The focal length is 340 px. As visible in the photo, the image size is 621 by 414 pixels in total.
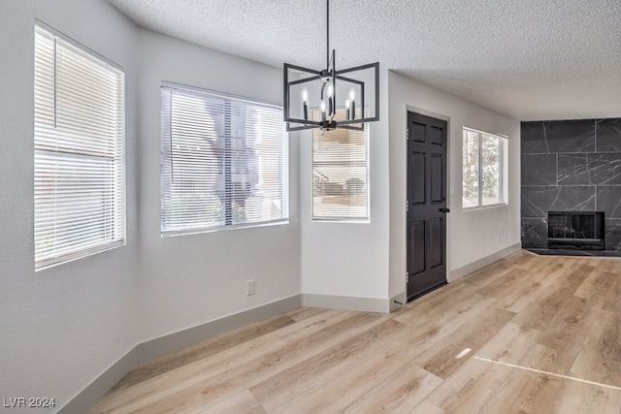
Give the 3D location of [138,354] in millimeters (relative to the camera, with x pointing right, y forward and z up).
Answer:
(-1328, 2588, -1137)

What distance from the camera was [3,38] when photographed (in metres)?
1.52

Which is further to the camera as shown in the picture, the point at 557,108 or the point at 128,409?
the point at 557,108

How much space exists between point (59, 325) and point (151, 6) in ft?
6.87

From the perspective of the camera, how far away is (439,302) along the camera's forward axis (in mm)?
3836

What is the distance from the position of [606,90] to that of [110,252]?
590cm

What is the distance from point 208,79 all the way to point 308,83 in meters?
1.19

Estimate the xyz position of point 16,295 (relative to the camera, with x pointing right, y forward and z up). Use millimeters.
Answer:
(-1395, 1596, -420)

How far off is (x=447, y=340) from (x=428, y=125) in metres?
2.53

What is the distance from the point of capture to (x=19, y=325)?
1.61 metres

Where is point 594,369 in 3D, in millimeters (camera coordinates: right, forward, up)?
(2053, 2428, -1179)

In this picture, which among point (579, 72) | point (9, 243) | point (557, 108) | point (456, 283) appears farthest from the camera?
point (557, 108)

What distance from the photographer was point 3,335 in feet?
5.02

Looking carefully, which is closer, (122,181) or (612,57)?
(122,181)

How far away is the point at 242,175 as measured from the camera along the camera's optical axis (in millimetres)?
3234

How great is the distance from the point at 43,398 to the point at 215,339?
4.48 feet

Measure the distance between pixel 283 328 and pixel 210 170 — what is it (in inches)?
64.0

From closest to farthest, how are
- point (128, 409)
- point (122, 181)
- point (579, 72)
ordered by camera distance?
point (128, 409), point (122, 181), point (579, 72)

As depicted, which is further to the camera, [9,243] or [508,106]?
[508,106]

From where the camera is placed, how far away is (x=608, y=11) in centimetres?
236

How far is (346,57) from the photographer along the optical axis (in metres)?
3.23

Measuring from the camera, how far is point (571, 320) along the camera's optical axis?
3.31m

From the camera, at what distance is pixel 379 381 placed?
2314 millimetres
